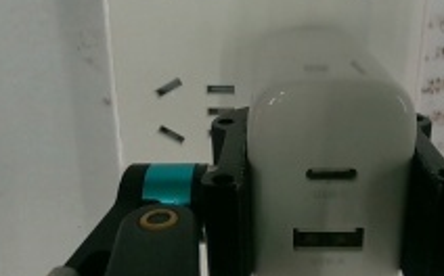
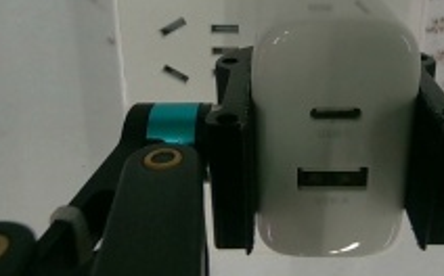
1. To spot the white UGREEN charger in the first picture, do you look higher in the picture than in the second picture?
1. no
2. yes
1.
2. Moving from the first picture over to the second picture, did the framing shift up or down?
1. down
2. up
1.
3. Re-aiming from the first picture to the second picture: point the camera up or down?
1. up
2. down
2.
